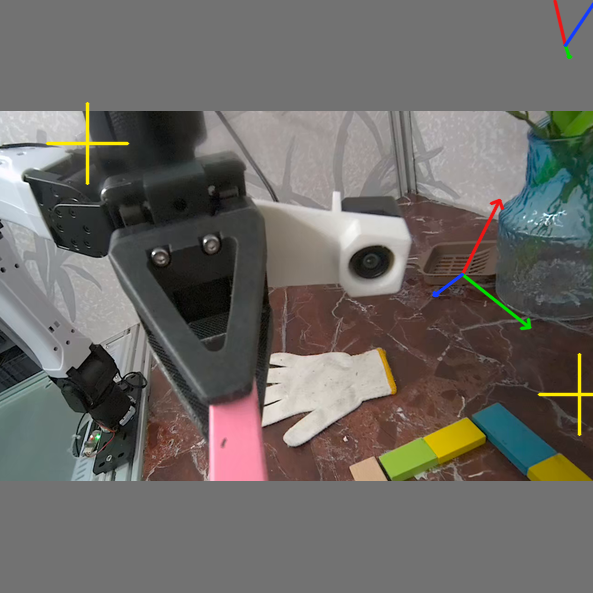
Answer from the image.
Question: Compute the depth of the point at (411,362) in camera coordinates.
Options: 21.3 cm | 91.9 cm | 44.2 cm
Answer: 44.2 cm

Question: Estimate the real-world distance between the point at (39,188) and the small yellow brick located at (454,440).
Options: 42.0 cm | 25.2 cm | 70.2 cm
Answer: 42.0 cm

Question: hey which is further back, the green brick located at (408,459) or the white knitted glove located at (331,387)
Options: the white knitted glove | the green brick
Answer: the white knitted glove

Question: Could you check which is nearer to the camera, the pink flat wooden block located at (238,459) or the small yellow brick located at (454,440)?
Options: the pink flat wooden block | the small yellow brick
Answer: the pink flat wooden block

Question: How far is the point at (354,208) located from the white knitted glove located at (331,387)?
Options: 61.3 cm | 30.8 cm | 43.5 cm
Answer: 30.8 cm

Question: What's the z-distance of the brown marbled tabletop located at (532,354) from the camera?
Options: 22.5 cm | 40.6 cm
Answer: 40.6 cm

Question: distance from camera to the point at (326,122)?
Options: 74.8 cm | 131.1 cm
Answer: 74.8 cm

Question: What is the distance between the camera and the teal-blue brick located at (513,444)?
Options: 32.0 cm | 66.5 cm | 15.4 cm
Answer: 32.0 cm

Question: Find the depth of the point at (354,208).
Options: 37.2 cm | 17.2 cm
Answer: 17.2 cm

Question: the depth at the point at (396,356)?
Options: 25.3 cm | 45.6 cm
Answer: 45.6 cm

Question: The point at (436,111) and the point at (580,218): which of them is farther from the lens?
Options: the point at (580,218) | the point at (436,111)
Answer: the point at (436,111)

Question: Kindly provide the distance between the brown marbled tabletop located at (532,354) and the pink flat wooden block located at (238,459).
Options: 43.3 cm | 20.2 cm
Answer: 43.3 cm

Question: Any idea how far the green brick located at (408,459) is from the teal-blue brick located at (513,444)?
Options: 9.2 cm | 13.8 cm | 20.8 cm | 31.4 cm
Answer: 9.2 cm

